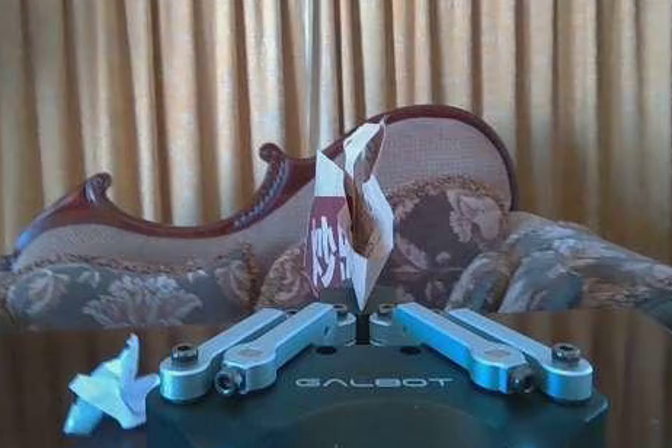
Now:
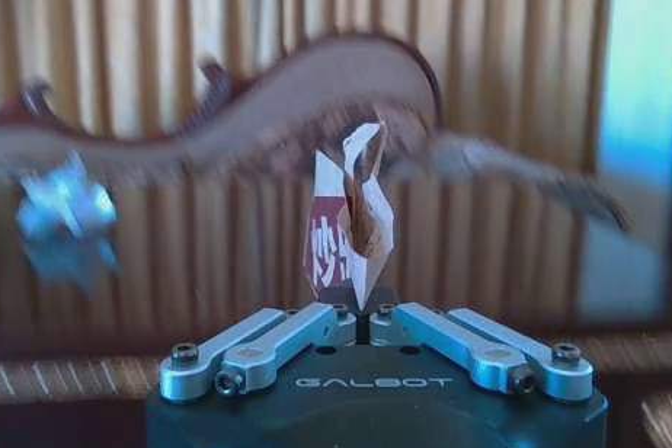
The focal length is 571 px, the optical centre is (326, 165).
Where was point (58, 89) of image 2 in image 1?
[119, 180]
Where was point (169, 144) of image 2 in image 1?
[229, 233]
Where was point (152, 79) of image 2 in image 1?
[211, 162]
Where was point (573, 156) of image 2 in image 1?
[662, 227]
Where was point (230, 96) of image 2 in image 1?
[289, 178]
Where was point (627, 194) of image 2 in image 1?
out of view
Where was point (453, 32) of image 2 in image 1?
[519, 99]
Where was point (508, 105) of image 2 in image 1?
[584, 173]
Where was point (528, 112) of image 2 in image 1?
[607, 179]
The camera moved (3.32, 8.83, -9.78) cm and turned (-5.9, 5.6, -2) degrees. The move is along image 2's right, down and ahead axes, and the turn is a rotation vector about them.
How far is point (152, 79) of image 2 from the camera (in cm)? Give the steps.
Match in image 1: (211, 162)
Lens distortion: small
With the camera's turn undone = (211, 162) rotated by (5.9, -5.6, 2) degrees = (152, 97)
Shift in y = 97 − 79 = 18 px
Pixels from centre = 97 − 165 = -68 px
Depth = (focal length × move down − pixels from centre × move ahead) ÷ shift = (571 × 8.83 − (-68) × (-9.78)) ÷ 18 = (5041.93 − 665.04) ÷ 18 = 4376.89 ÷ 18 = 243.2 cm
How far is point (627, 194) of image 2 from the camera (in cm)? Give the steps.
Match in image 1: out of view, so can't triangulate
Depth ≈ 211.3 cm
